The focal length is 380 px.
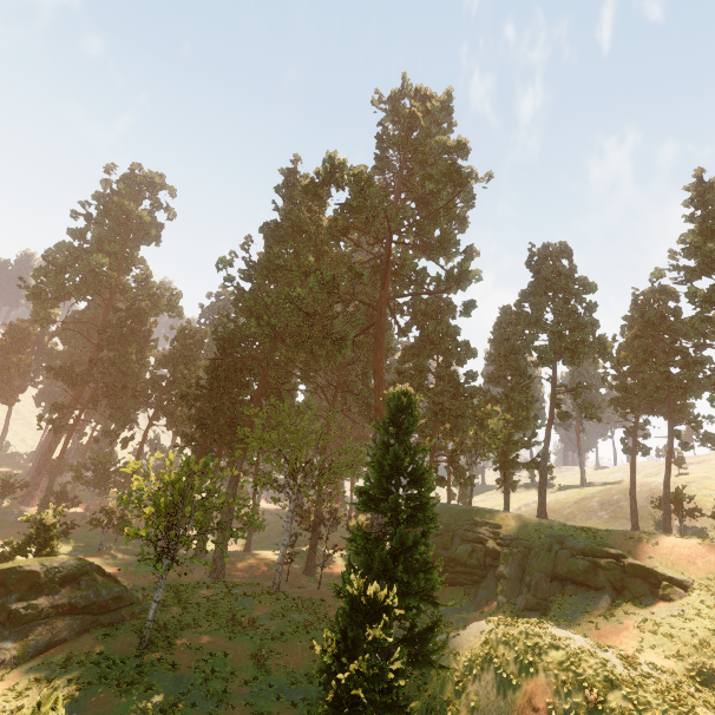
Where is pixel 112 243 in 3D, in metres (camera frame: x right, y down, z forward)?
(-34.93, -16.31, 54.53)

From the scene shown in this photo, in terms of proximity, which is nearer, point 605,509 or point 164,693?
point 164,693

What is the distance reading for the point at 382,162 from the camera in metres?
40.6

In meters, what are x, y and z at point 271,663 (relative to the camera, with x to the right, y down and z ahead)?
(-4.80, 17.24, 21.13)

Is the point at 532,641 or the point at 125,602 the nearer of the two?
the point at 532,641

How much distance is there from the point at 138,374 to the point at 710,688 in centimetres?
6032

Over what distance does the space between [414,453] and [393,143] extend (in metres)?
35.5

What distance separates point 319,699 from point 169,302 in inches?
2199

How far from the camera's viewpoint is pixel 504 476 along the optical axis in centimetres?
5157

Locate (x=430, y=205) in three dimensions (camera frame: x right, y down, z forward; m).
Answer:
(7.67, -15.95, 39.77)

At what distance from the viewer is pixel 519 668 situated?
16298 millimetres

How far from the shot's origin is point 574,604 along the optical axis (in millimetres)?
24737

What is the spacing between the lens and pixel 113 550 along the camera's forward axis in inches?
1636

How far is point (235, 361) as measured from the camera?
136ft

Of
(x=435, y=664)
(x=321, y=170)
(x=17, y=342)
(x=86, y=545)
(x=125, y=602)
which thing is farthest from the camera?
(x=17, y=342)

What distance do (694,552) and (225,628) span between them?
30879mm

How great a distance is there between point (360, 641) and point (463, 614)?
68.1 feet

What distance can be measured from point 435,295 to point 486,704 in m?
30.3

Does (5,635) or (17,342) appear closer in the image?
(5,635)

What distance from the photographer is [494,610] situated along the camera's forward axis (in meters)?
29.0

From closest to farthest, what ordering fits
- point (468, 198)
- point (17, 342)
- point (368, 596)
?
point (368, 596) < point (468, 198) < point (17, 342)

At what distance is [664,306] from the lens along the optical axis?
36.2 metres

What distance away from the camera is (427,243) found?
41.4m
